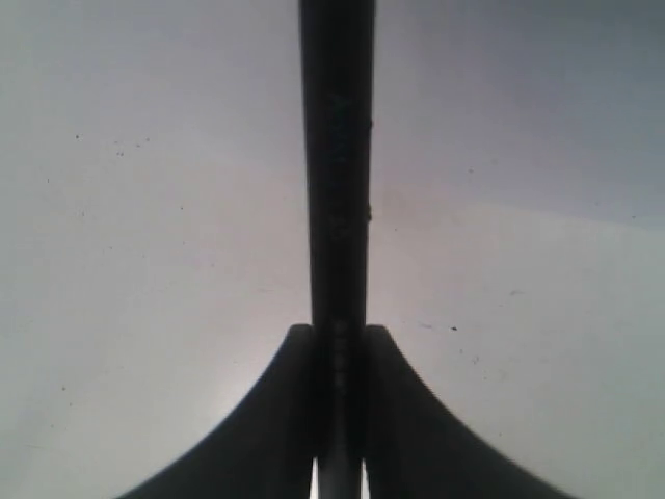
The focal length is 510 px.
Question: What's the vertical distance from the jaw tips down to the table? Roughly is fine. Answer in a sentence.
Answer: The fingertips are 0.05 metres off the table.

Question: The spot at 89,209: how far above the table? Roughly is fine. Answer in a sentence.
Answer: Relative to the table, the height of the spot at 89,209 is 0.00 metres.

